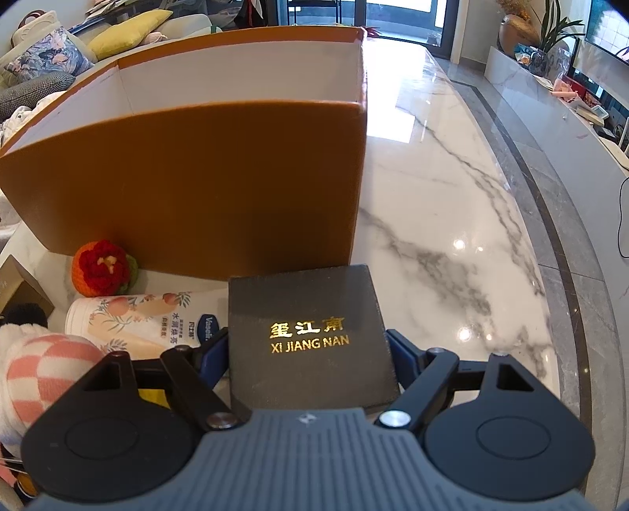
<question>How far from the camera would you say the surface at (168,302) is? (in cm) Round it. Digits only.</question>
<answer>16</answer>
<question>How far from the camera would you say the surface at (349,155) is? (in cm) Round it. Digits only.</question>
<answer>10</answer>
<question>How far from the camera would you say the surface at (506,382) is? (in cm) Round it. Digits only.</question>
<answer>7</answer>
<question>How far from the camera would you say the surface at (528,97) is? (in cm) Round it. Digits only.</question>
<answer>112</answer>
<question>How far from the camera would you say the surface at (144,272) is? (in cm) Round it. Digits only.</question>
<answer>19</answer>
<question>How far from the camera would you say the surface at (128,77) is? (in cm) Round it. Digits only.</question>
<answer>25</answer>
